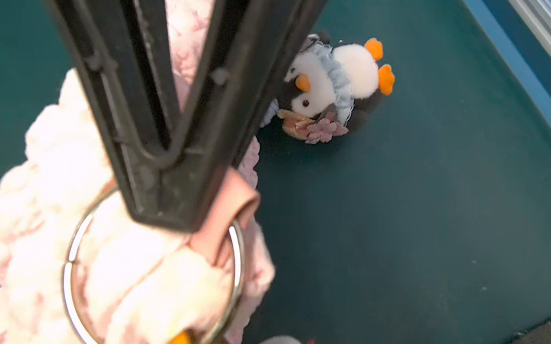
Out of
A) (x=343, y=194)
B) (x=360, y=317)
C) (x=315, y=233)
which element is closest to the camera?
(x=360, y=317)

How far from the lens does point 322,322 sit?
0.906ft

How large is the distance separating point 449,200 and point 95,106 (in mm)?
373

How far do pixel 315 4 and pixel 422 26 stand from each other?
1.771 ft

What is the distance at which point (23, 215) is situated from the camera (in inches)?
4.81

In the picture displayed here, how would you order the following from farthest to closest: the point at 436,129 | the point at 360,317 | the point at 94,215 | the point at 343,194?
the point at 436,129 > the point at 343,194 > the point at 360,317 > the point at 94,215

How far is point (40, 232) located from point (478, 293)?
35.0 centimetres

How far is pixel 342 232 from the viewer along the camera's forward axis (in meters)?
0.321

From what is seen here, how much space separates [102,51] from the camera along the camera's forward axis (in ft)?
0.275

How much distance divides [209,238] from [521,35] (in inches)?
24.97

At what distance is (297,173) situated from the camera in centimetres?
34.0

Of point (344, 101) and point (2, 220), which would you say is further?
point (344, 101)

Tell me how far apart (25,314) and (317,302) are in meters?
0.207

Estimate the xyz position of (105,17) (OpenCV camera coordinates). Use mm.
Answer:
(-37, -32, 84)

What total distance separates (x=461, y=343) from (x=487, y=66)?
42.1 cm

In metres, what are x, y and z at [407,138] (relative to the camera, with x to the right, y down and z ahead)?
(0.152, -0.036, 0.410)

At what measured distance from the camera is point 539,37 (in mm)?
508

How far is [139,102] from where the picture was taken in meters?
0.092

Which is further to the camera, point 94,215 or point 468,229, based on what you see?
point 468,229

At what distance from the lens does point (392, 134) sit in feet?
1.334

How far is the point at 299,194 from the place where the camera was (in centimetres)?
32.8

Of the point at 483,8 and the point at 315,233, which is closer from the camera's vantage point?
the point at 315,233

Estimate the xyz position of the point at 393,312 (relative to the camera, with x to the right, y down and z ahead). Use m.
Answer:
(0.099, 0.110, 0.296)
